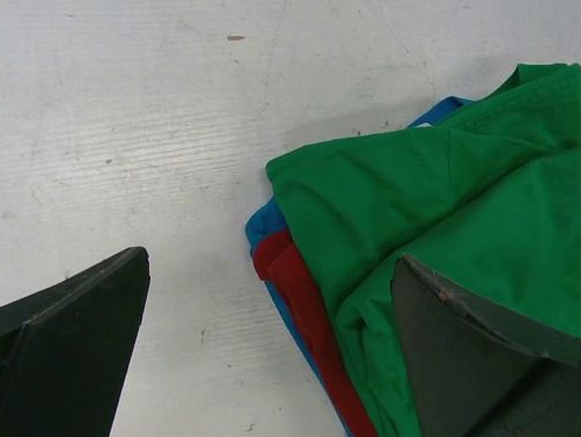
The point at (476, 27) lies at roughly 359 mm from the camera.
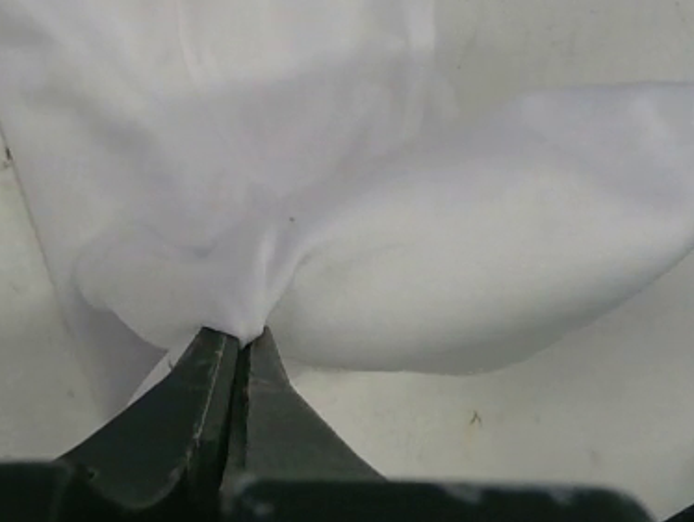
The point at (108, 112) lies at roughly 273 mm from the camera.
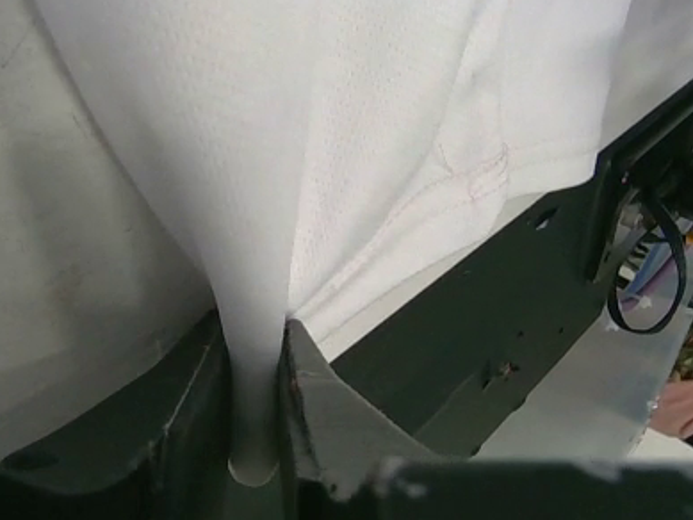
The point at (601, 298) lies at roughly 411 mm from the camera.
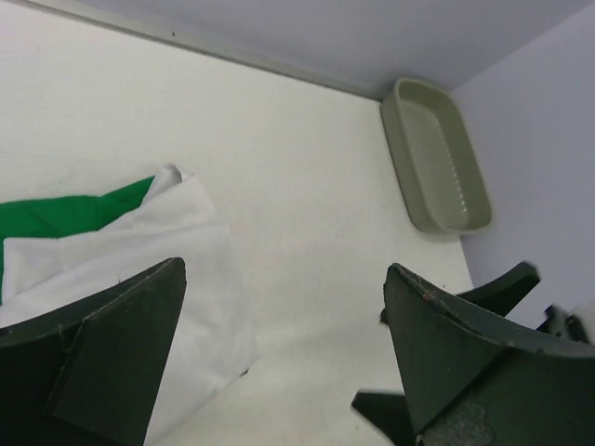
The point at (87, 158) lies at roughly 433 mm from the camera.
